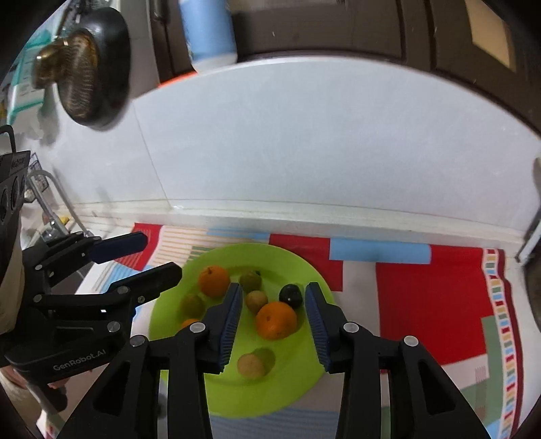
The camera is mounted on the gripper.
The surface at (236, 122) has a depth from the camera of 21.4 centimetres.
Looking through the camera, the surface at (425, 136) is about 16.9 centimetres away.
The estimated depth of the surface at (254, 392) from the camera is 15.3 centimetres.
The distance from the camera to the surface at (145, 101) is 20.2 centimetres.
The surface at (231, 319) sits 8.9 centimetres from the camera.
